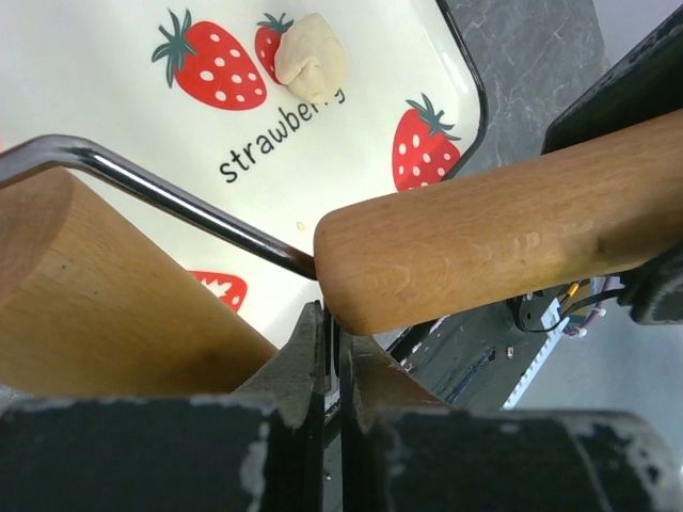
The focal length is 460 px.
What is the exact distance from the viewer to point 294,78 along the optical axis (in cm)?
26.8

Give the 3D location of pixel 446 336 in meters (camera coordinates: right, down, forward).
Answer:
(0.084, 0.065, 0.370)

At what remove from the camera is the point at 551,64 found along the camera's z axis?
0.48 metres

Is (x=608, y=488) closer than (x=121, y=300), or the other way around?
(x=608, y=488)

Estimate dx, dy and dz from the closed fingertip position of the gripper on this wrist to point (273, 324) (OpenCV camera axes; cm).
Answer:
(-3.8, 2.2, 12.5)

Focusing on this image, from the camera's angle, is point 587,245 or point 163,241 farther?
point 163,241

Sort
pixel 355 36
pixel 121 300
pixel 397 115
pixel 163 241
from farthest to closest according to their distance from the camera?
1. pixel 397 115
2. pixel 355 36
3. pixel 163 241
4. pixel 121 300

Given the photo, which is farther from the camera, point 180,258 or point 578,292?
point 578,292

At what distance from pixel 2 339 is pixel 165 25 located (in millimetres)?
218

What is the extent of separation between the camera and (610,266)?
0.301 feet

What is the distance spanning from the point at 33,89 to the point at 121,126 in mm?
38

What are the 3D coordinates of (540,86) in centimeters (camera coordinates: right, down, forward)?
(20.2, -17.2, 46.8)

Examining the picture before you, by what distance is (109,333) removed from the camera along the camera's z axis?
0.08 metres

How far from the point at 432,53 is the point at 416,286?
0.32 m

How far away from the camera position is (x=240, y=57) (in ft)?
0.87

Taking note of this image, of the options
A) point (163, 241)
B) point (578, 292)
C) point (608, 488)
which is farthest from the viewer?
point (578, 292)

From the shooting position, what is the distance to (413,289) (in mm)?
91

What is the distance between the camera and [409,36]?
347 mm

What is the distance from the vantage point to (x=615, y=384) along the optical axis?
21.67 inches

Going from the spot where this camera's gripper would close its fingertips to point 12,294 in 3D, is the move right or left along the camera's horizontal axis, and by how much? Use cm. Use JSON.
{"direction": "left", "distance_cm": 4.7}

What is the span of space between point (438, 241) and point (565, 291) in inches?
17.34

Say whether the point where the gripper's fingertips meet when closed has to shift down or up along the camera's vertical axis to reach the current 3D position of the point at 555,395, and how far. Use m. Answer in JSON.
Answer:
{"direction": "down", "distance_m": 0.123}

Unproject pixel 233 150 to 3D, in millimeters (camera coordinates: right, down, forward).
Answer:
(-61, -59, 261)

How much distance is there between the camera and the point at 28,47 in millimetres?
203

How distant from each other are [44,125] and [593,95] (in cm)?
21.8

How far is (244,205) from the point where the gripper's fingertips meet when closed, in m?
0.14

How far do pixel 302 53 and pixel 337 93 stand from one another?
0.169 feet
